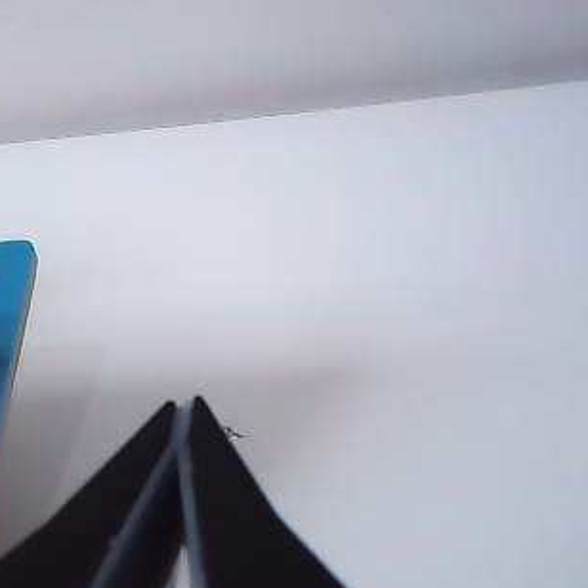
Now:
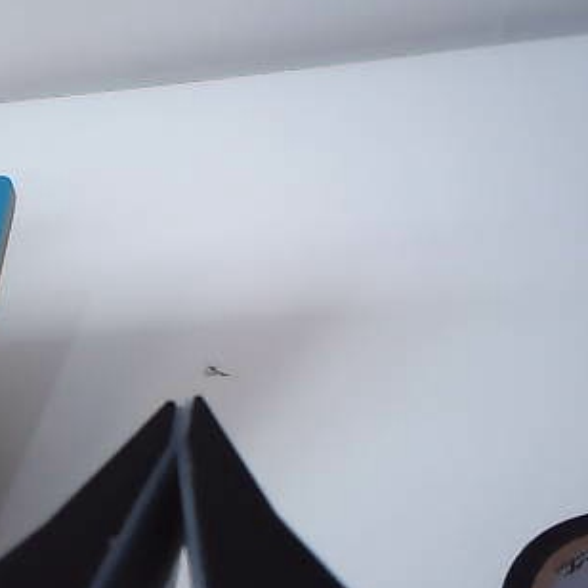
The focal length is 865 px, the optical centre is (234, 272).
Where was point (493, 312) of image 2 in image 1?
[503, 374]
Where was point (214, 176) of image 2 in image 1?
[227, 225]
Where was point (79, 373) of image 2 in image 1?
[97, 432]
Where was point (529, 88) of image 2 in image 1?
[537, 137]
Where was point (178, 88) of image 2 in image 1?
[190, 131]
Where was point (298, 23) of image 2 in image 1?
[308, 68]
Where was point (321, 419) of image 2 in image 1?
[336, 484]
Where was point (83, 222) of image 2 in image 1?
[98, 272]
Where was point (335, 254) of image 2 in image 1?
[347, 310]
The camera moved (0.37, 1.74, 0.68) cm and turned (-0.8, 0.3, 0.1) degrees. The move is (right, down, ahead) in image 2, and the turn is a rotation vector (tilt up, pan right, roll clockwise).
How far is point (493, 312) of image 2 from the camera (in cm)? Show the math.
Same point in image 1: (503, 374)
Lens distortion: small
Without the rotation = (503, 374) rotated by (0.8, -0.3, -0.1) degrees = (498, 361)
Disparity in y = 361 - 312 = 49 px
Pixels from centre = 361 - 272 = 89 px
Depth = (focal length * move down - pixels from centre * move ahead) / disparity = (865 * 1.74 - 89 * 0.68) / 49 = (1505.1 - 60.52) / 49 = 1444.58 / 49 = 29.5 cm
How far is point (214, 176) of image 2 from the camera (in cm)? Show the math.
Same point in image 1: (227, 225)
Lens distortion: small
Without the rotation = (227, 225) rotated by (0.8, -0.3, -0.1) degrees = (222, 213)
Disparity in y = 213 - 176 = 37 px
Pixels from centre = 213 - 272 = -59 px
Depth = (focal length * move down - pixels from centre * move ahead) / disparity = (865 * 1.74 - (-59) * 0.68) / 37 = (1505.1 - (-40.12)) / 37 = 1545.22 / 37 = 41.8 cm
